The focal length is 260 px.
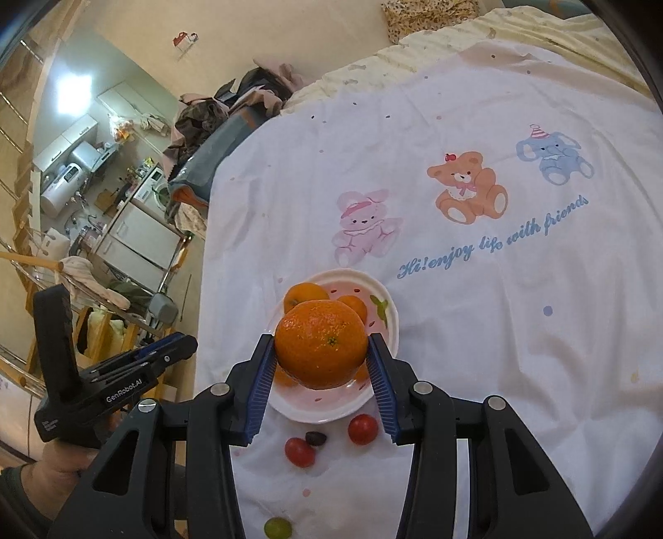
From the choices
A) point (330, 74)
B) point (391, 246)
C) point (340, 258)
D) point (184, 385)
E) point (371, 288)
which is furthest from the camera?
point (184, 385)

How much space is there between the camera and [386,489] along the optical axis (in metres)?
0.17

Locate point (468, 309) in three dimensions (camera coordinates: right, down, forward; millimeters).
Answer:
(149, 34, 227)

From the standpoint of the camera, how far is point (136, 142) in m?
2.12

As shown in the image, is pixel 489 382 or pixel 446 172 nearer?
pixel 489 382

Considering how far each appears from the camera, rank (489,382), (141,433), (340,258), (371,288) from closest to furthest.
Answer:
(141,433) < (489,382) < (371,288) < (340,258)

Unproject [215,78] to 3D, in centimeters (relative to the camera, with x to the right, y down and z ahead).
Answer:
(-67.1, -124.5, 115.7)

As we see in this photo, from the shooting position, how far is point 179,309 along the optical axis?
1.78 meters

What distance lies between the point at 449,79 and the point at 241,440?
2.395 ft

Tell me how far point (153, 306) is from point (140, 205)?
3.893 feet

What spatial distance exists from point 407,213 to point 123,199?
10.103ft

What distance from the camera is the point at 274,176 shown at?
1.922ft

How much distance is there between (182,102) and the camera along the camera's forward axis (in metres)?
0.83

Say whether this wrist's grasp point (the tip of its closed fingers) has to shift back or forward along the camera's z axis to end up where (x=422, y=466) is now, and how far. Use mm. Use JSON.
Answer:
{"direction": "back", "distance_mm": 86}

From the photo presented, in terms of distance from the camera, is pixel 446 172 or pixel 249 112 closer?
pixel 446 172

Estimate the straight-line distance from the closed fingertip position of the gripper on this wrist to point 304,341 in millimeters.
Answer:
27

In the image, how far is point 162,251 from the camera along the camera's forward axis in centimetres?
232.1

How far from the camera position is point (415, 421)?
6.3 centimetres

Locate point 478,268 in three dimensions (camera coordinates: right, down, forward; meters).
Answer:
(0.170, -0.008, 0.239)

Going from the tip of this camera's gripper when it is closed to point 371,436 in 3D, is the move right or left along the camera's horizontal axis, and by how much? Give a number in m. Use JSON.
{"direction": "right", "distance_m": 0.047}

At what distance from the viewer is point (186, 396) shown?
120.8cm

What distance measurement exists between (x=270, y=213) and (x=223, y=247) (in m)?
0.12

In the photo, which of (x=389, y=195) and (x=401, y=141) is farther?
(x=401, y=141)

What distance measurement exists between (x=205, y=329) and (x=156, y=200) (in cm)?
260.0

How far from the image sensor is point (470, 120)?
1.104 ft

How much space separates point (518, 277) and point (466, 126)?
0.969 feet

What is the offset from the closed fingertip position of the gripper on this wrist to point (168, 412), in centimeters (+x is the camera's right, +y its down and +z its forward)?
(-5.2, 0.9, -6.5)
